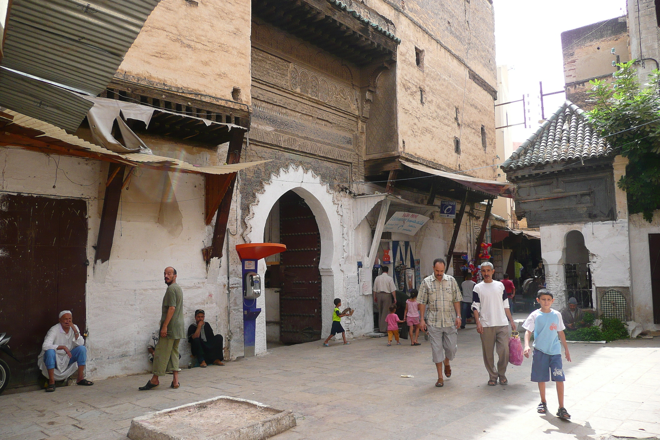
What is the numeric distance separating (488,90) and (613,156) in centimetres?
860

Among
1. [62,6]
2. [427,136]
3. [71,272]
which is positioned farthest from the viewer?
[427,136]

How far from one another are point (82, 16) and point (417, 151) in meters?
9.08

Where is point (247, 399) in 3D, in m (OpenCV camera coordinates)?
(-0.90, 1.95, 5.20)

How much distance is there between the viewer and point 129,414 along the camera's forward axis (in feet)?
15.9

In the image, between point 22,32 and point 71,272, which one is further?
point 71,272

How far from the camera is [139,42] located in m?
6.77

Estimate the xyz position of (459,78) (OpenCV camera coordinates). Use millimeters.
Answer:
(4156, -4560, 15336)

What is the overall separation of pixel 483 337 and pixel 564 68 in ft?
65.2

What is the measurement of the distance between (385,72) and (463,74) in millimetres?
4890

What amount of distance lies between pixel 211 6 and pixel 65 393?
599 centimetres

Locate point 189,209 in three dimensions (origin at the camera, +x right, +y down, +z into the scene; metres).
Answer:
(-2.34, -0.17, 7.93)

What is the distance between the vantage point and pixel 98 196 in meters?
6.89

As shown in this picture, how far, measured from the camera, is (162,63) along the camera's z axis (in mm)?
6992

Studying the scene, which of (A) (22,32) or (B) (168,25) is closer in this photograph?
(A) (22,32)

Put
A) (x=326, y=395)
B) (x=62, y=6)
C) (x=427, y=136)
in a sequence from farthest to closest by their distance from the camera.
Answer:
(x=427, y=136) → (x=326, y=395) → (x=62, y=6)

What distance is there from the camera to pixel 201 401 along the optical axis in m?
4.72

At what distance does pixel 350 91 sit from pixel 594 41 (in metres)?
15.0

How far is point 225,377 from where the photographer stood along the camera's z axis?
6691 millimetres

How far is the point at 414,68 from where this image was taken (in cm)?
1263

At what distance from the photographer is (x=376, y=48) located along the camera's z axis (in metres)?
11.2

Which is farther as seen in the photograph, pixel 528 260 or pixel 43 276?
pixel 528 260

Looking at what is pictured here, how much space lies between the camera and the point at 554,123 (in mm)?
12008
